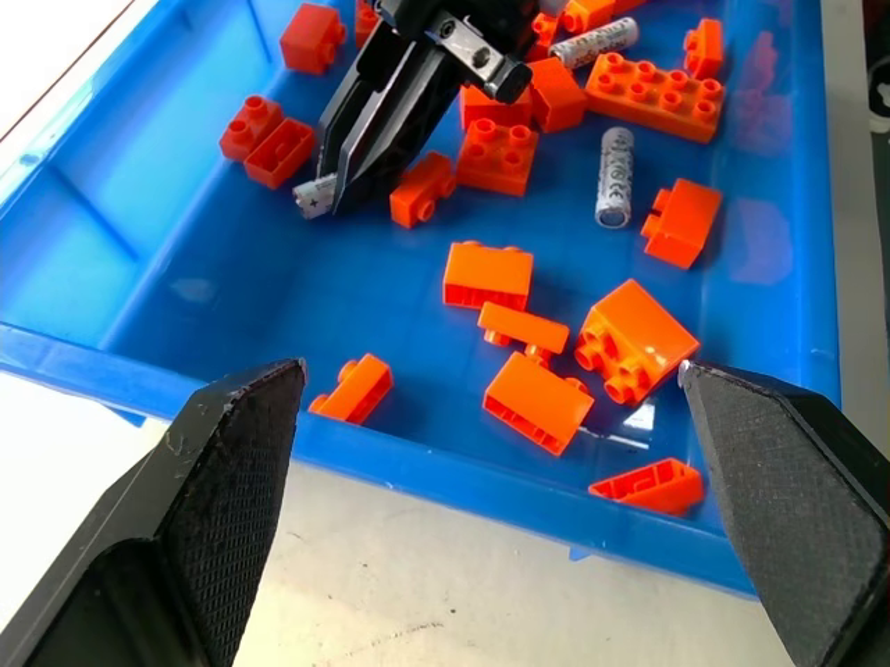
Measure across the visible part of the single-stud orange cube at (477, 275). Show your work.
Actual size ≈ 3.0 cm
Edges: (445, 270), (530, 284)
Size in pixels = √((530 - 445)² + (284 - 270)²) = 86 px
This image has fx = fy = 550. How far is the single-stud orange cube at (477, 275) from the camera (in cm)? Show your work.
Distance from the camera = focal length · actual size / size in pixels = 550 · 3.0 / 86 = 19.2 cm
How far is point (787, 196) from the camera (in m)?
0.166
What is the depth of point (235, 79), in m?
0.226
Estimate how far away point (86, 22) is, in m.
0.273
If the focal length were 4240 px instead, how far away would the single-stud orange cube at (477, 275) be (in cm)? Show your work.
Distance from the camera = focal length · actual size / size in pixels = 4240 · 3.0 / 86 = 147.9 cm
